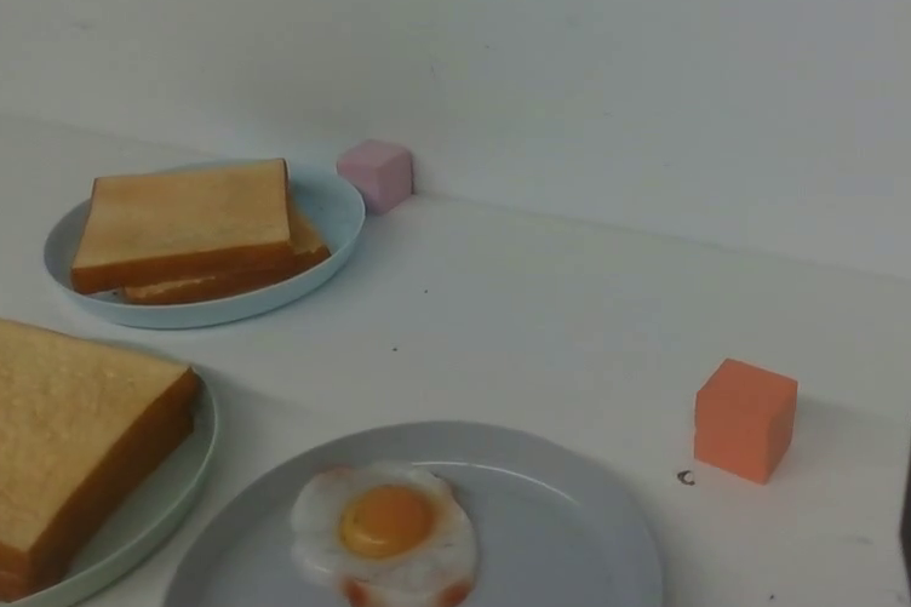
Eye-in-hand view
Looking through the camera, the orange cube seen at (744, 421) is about 47.9 centimeters away.
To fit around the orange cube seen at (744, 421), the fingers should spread 4.6 centimeters.
